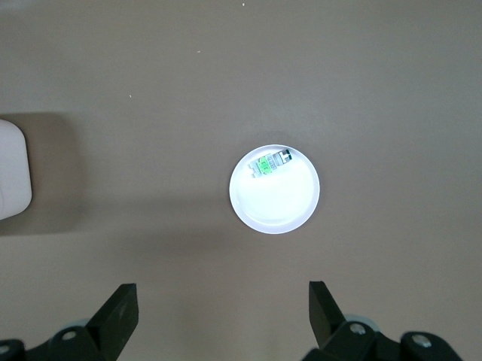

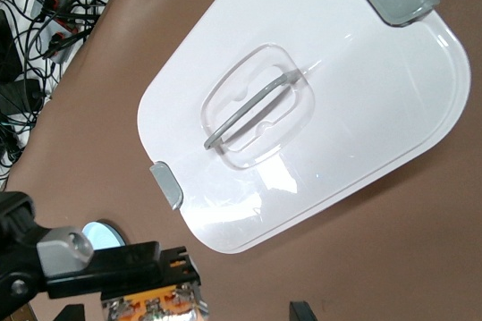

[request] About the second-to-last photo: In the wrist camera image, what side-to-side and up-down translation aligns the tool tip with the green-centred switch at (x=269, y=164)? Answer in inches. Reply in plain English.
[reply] 2.7 inches right and 1.8 inches up in the end effector's frame.
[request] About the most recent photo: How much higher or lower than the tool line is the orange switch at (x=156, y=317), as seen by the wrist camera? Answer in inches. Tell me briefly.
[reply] Looks like 0.6 inches down.
